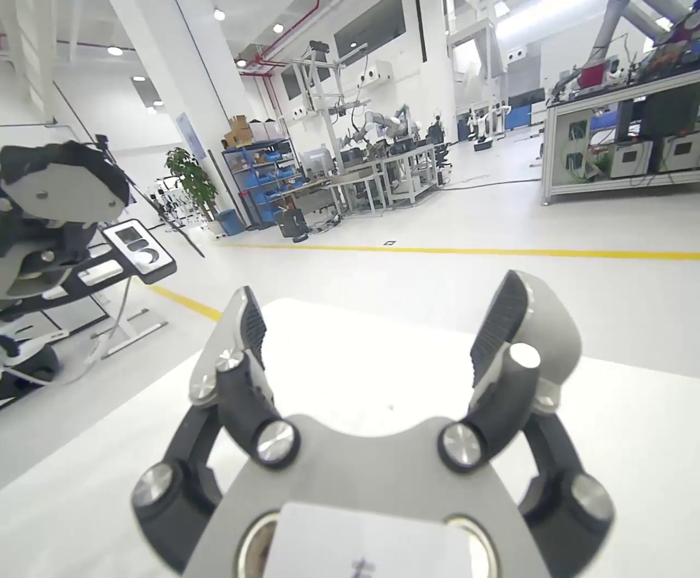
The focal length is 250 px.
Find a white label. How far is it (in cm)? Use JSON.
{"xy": [317, 541], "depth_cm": 4.2}
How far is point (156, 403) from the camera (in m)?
0.479
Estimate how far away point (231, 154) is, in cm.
421.5
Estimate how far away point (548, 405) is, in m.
0.070
